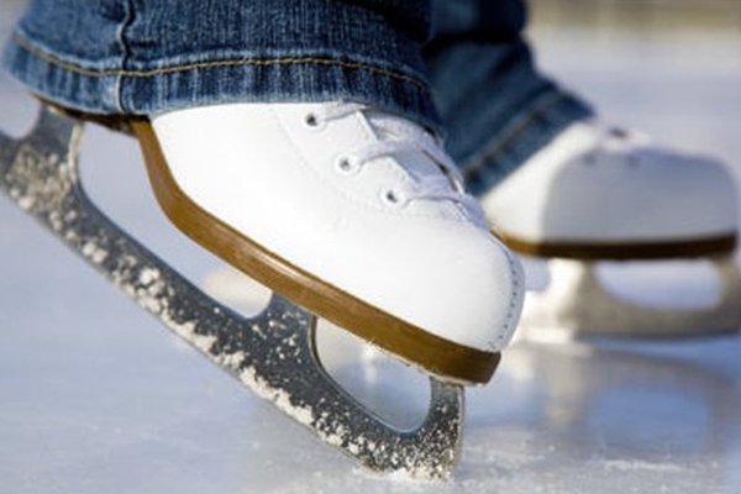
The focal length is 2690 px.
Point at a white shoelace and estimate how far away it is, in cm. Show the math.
Position in the image: (406, 143)
Opposite edges: (330, 103), (479, 214)
Size in pixels = √((479 − 330)² + (214 − 103)²) = 186 px
Real size ≈ 8.7 cm
Distance from the camera = focal length × real size / size in pixels = 2690 × 8.7 / 186 = 125.8 cm
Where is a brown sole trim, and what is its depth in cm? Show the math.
Position in the image: (311, 287)
Opposite edges: (130, 124), (482, 383)
Size in pixels = √((482 − 130)² + (383 − 124)²) = 437 px
Real size ≈ 19.7 cm
Distance from the camera = focal length × real size / size in pixels = 2690 × 19.7 / 437 = 121.3 cm
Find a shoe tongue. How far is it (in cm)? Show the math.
Position in the image: (398, 133)
Opposite edges: (373, 111), (451, 184)
Size in pixels = √((451 − 373)² + (184 − 111)²) = 107 px
Real size ≈ 5.0 cm
Distance from the camera = focal length × real size / size in pixels = 2690 × 5.0 / 107 = 125.7 cm
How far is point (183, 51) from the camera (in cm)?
127.3
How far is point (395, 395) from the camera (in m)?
1.397
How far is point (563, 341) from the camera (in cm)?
159.9
